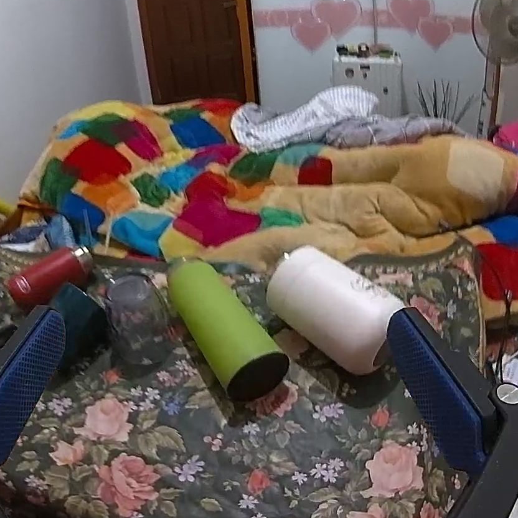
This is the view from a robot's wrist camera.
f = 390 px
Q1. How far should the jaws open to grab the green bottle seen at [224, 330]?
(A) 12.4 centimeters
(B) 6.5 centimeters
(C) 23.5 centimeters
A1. B

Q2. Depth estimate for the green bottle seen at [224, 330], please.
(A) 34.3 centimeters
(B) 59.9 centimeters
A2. A

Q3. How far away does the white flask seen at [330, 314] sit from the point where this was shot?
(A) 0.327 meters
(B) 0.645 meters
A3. A

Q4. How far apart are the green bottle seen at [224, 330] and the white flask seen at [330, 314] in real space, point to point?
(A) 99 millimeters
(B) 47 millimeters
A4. A

